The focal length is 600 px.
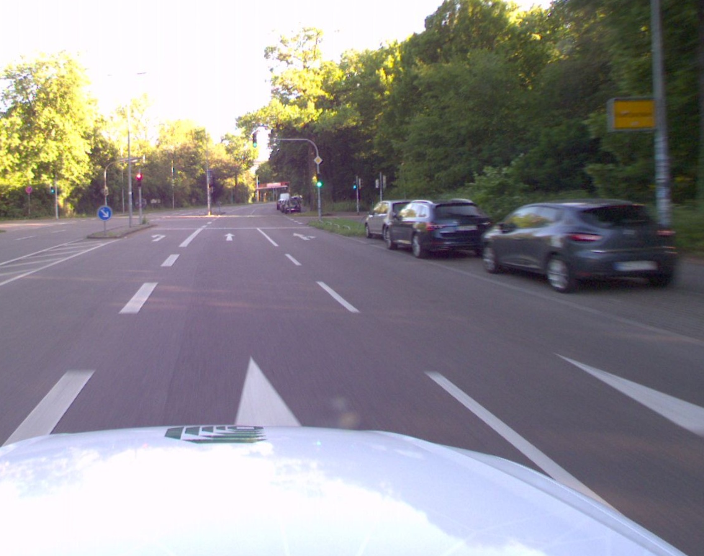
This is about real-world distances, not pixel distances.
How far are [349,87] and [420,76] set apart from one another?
23.0 metres

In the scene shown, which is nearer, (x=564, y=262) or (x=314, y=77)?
(x=564, y=262)

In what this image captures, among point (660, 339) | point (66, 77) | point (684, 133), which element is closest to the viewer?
point (660, 339)

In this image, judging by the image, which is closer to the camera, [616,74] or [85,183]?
[616,74]

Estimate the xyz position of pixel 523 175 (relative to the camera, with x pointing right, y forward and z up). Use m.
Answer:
(5.47, 22.09, 3.55)

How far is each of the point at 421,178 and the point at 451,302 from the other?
2379 centimetres

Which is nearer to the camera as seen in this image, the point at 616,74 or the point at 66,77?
the point at 616,74

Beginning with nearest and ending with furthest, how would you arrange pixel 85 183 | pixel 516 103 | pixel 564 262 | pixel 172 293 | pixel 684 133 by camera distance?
pixel 172 293, pixel 564 262, pixel 684 133, pixel 516 103, pixel 85 183

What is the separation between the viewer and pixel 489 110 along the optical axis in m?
35.7

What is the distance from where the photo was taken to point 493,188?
2285 centimetres

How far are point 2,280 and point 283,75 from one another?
143ft

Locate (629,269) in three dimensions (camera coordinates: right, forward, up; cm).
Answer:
(394, 1035, 22)

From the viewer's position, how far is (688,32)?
58.0 feet

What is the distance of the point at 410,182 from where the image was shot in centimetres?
3245

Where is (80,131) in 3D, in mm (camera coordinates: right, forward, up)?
(-24487, 49401, 12893)

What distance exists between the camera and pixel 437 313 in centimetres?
867

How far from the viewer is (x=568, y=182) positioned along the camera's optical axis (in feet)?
72.9

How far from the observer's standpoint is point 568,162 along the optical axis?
22056 millimetres

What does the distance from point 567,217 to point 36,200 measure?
49.7 metres

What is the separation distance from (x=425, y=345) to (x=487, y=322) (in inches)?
65.6

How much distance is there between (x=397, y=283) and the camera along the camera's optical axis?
11.6 meters

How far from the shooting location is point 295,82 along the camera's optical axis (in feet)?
164

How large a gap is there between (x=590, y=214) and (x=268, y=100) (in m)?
43.5
